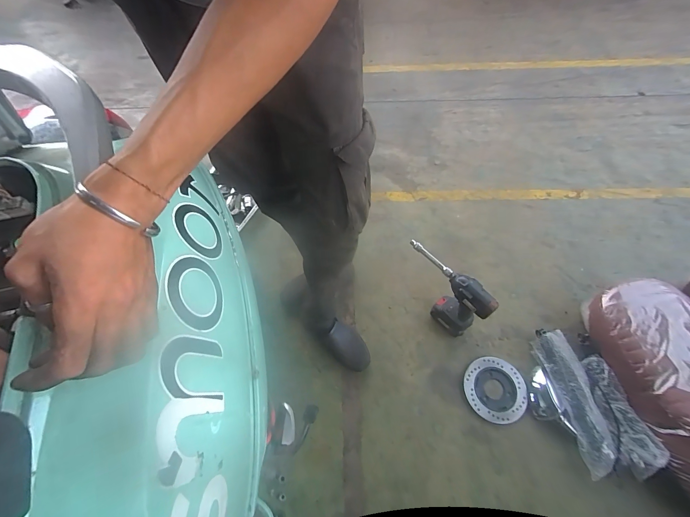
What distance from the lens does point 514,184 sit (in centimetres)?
123.9

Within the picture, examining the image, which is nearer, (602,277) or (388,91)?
(602,277)

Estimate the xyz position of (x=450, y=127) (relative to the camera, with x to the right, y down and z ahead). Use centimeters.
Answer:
(47.9, -59.5, 141.0)

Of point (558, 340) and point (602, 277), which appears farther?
point (602, 277)

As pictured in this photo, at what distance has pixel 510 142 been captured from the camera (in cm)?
137.1

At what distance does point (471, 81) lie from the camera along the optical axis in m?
1.647

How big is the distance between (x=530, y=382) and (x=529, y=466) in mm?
216

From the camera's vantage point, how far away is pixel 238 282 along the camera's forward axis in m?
0.494

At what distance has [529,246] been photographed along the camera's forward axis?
110.9cm

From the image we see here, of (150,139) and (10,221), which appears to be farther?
(10,221)

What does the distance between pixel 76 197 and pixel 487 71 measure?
77.92 inches

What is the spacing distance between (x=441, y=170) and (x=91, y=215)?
1.249 meters

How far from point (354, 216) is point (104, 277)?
435 mm

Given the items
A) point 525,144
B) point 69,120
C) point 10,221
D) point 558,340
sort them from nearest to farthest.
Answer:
point 69,120 < point 10,221 < point 558,340 < point 525,144

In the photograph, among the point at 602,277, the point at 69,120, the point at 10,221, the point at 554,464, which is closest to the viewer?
the point at 69,120

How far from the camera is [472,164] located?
1346 mm

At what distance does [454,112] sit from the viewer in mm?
1446

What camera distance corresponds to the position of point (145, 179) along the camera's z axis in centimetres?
23.3

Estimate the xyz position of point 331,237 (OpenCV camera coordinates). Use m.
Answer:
(-0.026, -0.040, 0.600)

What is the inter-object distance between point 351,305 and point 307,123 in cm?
67.8

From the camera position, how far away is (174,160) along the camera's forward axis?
24.2cm

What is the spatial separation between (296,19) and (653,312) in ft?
3.681

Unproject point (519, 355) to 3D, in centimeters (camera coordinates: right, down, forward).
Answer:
(52.6, 29.2, 93.8)
